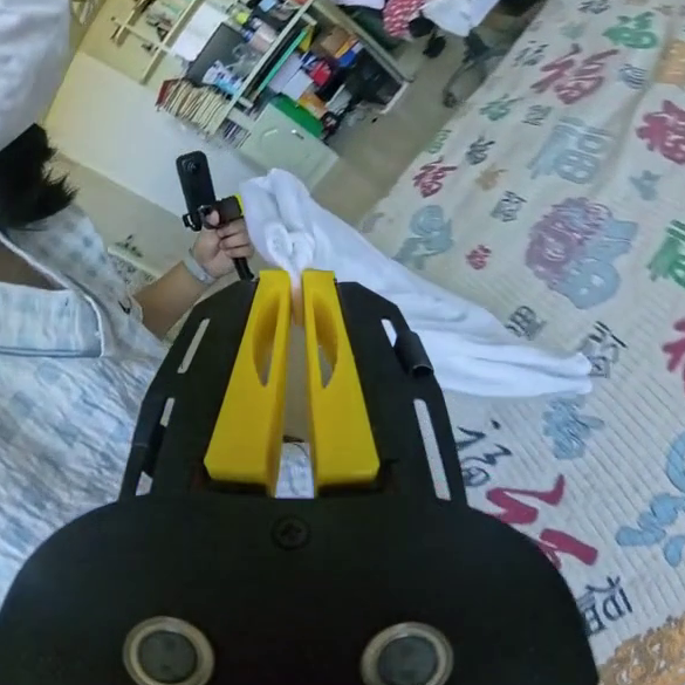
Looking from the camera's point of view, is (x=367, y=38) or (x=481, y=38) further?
(x=367, y=38)

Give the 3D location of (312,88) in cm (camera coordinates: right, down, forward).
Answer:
(-18.5, -191.7, 200.0)

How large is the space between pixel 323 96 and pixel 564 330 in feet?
8.434

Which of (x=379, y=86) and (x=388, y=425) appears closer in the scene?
(x=388, y=425)

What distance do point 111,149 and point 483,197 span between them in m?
2.995

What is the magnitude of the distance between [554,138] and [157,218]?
9.542ft

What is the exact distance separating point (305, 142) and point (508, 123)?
5.909 feet

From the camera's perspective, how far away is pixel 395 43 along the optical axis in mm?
1699

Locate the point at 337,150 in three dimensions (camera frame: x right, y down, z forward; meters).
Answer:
(-0.007, -1.462, 2.237)

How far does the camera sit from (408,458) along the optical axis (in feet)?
0.225

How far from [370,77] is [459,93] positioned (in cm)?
76.9

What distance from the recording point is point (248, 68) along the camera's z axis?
161.7 centimetres

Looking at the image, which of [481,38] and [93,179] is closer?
[481,38]

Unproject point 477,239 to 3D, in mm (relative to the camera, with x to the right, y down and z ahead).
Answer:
(261, -186, 581)

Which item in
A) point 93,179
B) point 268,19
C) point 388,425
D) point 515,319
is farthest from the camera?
point 93,179

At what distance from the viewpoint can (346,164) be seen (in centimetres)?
206.2

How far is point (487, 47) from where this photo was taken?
103.2 centimetres

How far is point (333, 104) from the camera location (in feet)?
7.242

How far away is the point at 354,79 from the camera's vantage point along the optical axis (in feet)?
5.874

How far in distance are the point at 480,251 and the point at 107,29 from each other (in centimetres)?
302.8

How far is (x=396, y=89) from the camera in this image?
180.4 cm

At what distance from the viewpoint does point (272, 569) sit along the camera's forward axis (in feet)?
0.151

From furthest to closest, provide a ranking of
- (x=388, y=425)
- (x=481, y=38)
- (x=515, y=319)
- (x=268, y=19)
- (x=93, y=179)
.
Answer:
(x=93, y=179), (x=268, y=19), (x=481, y=38), (x=515, y=319), (x=388, y=425)
